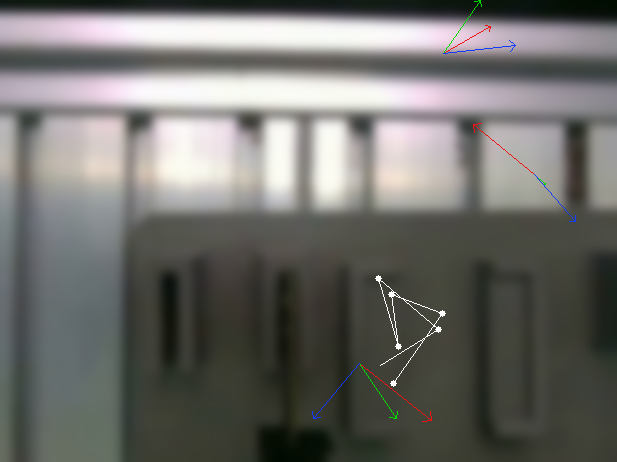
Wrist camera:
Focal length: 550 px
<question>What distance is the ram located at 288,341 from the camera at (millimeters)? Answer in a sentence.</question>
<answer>As far as I can tell, the ram located at 288,341 is 168mm from the camera.</answer>
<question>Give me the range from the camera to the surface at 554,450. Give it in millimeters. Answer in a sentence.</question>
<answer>The surface at 554,450 is at a depth of 200mm.</answer>
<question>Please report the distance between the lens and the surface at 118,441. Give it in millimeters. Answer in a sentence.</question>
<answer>The camera is separated from the surface at 118,441 by 189mm.</answer>
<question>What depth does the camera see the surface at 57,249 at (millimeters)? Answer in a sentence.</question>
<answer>Looking through the camera, the surface at 57,249 is about 190mm away.</answer>
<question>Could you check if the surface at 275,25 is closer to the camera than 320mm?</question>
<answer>yes</answer>
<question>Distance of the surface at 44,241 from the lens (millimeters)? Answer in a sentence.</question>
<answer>Relative to the camera, the surface at 44,241 sits at a depth of 189mm.</answer>
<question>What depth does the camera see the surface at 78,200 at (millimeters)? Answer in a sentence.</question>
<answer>The camera sees the surface at 78,200 at a depth of 191mm.</answer>
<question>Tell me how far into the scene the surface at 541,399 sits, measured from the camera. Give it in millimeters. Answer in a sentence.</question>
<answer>The camera is separated from the surface at 541,399 by 188mm.</answer>
